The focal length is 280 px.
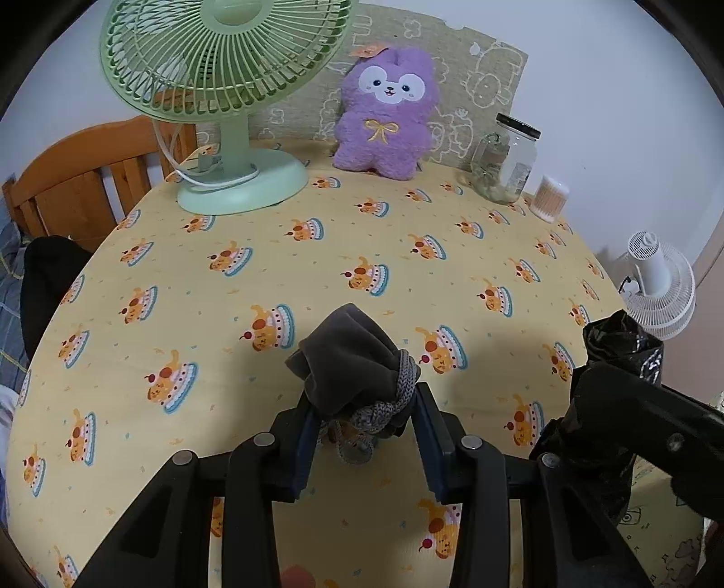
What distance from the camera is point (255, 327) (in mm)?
174

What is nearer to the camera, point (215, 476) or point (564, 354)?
point (215, 476)

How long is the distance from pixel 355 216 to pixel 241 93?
170 millimetres

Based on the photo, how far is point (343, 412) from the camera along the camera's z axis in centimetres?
9.9

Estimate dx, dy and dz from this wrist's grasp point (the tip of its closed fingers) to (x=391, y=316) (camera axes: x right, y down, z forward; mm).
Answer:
(19, -34, 66)

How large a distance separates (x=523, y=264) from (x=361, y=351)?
0.256 m

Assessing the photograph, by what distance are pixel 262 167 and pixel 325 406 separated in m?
0.310

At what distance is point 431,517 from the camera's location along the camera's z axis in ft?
0.378

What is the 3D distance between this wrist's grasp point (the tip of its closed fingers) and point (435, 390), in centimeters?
5.6

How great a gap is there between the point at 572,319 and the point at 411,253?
184 millimetres

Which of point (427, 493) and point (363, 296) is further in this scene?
point (363, 296)

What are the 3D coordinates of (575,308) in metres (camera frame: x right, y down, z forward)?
(0.233, -0.009, 0.243)

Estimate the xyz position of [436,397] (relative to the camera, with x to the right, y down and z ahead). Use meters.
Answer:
(0.044, 0.050, 0.162)

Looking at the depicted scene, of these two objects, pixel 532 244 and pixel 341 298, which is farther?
pixel 532 244

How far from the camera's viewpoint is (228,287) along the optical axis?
7.54 inches

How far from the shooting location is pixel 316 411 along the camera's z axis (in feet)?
0.317

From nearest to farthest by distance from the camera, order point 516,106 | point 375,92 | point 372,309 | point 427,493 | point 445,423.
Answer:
point 445,423 → point 427,493 → point 372,309 → point 375,92 → point 516,106

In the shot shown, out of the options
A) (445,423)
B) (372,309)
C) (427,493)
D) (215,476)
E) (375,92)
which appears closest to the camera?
(215,476)

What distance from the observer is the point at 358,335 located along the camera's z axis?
0.111 m

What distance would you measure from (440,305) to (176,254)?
0.234 meters

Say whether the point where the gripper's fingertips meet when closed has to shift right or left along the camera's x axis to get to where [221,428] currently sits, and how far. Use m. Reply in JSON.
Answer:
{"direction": "left", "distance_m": 0.078}

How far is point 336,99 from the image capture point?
1.144ft

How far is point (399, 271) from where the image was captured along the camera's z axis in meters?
0.230

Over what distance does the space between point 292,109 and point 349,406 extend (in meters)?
0.470

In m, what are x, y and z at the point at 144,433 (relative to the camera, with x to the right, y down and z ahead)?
(-0.129, 0.069, 0.113)

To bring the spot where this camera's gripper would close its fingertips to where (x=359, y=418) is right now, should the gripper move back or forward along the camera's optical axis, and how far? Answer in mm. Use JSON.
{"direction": "back", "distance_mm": 32}

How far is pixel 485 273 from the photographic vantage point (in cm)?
24.8
